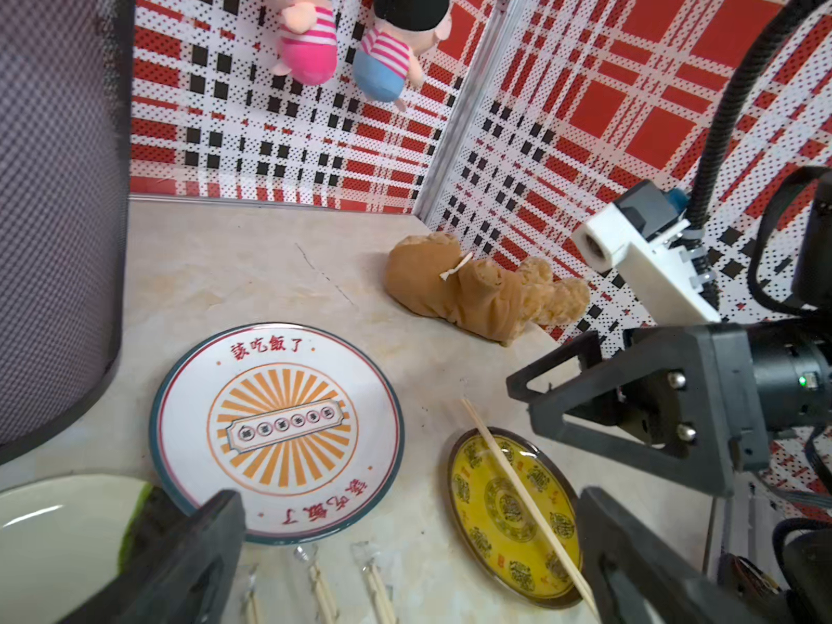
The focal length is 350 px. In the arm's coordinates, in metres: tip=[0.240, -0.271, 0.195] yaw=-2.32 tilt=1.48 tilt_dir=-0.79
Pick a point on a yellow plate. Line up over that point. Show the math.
Yellow plate: pixel (486, 529)
Spot straight below the gripper: below the picture
Gap right in the picture ~ 0.148 m
Gap up in the picture ~ 0.109 m
Picture right, in the arm's axes = (cos(yaw), sin(yaw)) = (cos(-2.32), sin(-2.32)) = (-0.681, -0.732)
Picture up, in the arm's axes = (-sin(yaw), cos(yaw)) = (0.732, -0.681)
Move = gap right * picture right + gap up * picture up = 0.148 * (-0.681, -0.732) + 0.109 * (0.732, -0.681) = (-0.021, -0.183) m
New position = tip + move = (0.240, -0.271) + (-0.021, -0.183) = (0.219, -0.454) m
Length of the move = sqrt((-0.021)**2 + (-0.183)**2) = 0.184 m
Lined up to begin with (within 0.02 m)? 0.184 >= 0.02, so no
